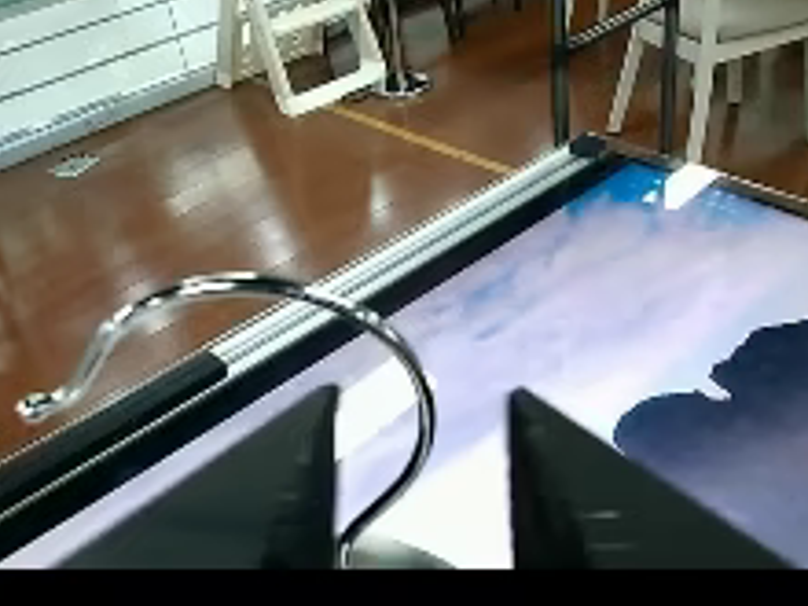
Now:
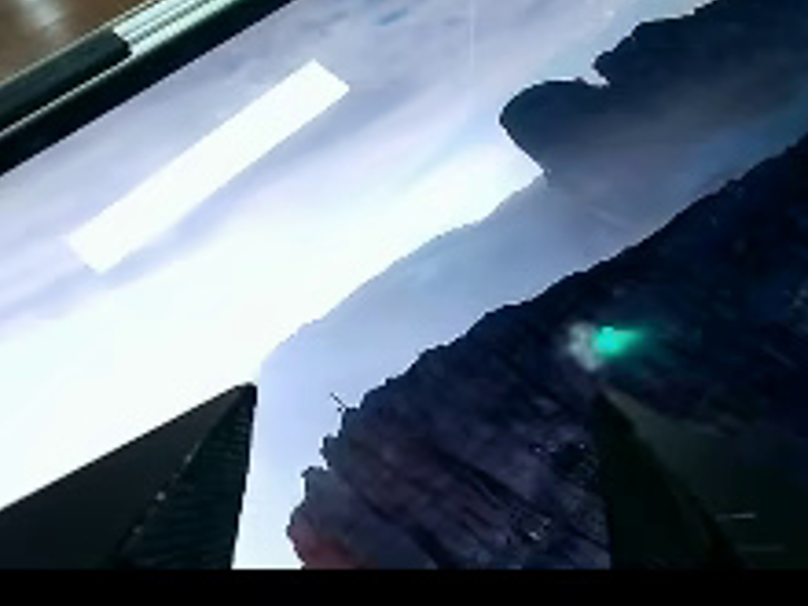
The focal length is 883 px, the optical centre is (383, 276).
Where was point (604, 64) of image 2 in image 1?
[721, 373]
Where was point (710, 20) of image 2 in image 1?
out of view
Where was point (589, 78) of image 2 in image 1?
[707, 390]
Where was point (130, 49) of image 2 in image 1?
[227, 369]
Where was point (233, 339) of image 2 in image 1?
out of view
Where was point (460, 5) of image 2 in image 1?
[560, 316]
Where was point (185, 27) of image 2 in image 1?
[282, 347]
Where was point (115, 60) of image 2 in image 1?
[212, 381]
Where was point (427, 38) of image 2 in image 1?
[528, 351]
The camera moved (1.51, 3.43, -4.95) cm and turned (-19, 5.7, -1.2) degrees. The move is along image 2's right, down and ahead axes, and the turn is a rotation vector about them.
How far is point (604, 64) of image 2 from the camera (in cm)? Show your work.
Match in image 1: (721, 373)
Lens distortion: small
With the camera's turn undone = (721, 373) rotated by (19, -5.7, 1.2) degrees = (629, 84)
Disparity in x = 629 − 604 = 25 px
Pixels from centre = 629 − 383 = 246 px
Depth = (focal length × move right − pixels from centre × move ahead) / disparity = (883 × 1.51 − 246 × (-4.95)) / 25 = (1333.33 − (-1217.7)) / 25 = 2551.03 / 25 = 102.0 cm
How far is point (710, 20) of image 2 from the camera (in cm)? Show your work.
Match in image 1: out of view, so can't triangulate
Depth ≈ 104.2 cm
